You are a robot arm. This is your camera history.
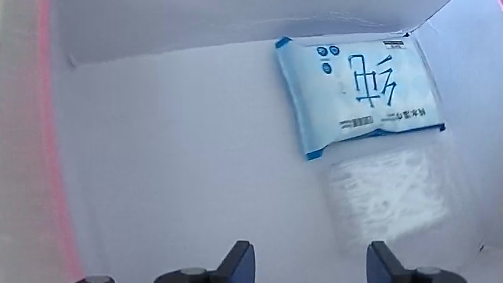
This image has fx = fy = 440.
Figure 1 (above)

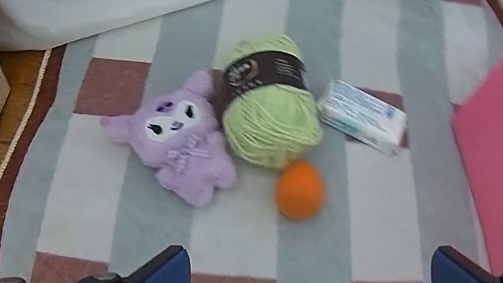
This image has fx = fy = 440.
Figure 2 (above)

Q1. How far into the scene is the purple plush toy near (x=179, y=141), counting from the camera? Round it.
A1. 34 cm.

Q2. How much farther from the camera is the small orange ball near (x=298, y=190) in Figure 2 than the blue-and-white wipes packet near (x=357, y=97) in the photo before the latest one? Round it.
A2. 5 cm.

